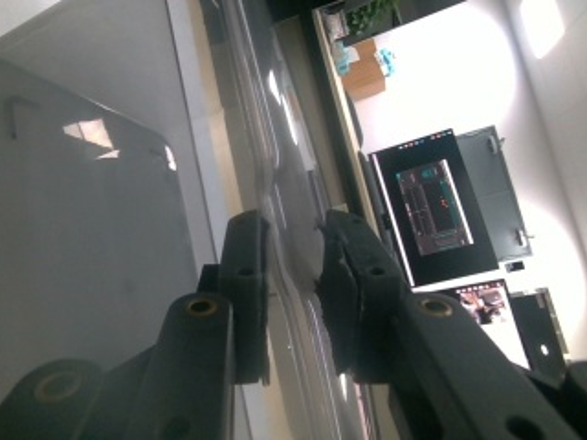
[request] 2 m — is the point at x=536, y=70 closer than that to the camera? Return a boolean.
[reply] false
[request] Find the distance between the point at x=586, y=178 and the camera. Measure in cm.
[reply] 349.8 cm
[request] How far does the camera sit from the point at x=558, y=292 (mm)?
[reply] 3755 mm
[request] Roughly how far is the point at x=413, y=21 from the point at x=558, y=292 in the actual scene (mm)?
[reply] 2903 mm
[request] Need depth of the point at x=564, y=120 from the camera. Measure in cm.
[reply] 354.7 cm
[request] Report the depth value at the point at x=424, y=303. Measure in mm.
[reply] 70 mm
